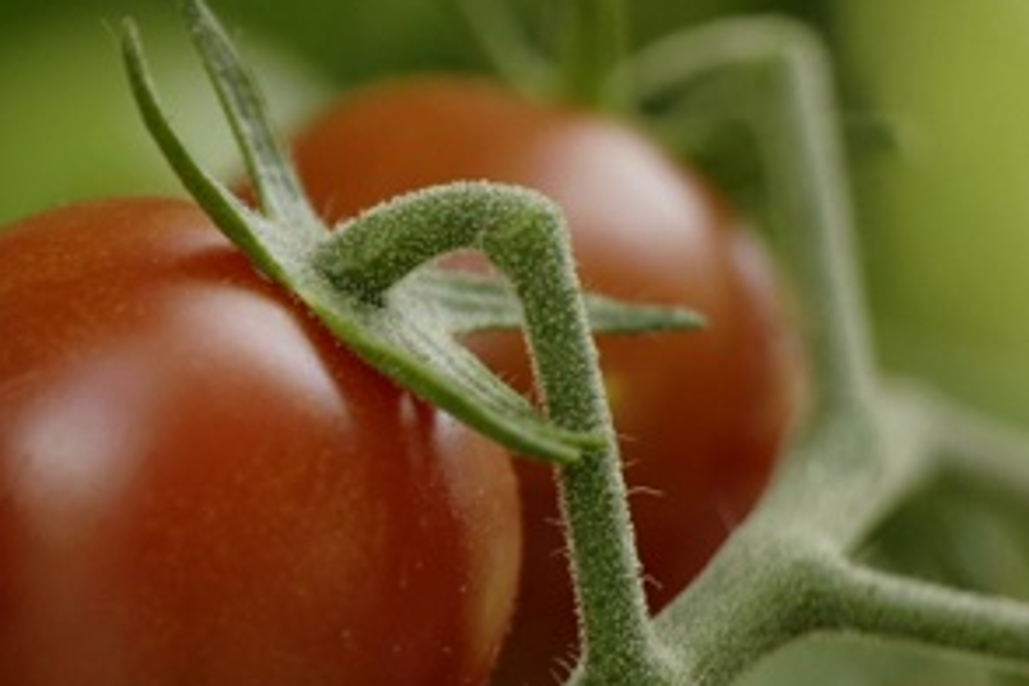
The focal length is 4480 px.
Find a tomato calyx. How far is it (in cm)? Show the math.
Pixel: (390, 257)
Edges: (124, 61), (600, 425)
Size in pixels = sqrt((600 - 124)^2 + (425 - 61)^2) = 599 px
True size: about 2.3 cm
Distance = focal length * true size / size in pixels = 4480 * 2.3 / 599 = 17.2 cm
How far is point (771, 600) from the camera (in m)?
0.186
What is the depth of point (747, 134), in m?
0.243
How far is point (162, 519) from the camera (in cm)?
16.6
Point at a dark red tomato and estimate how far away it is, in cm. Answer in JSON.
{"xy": [159, 558], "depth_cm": 16.5}
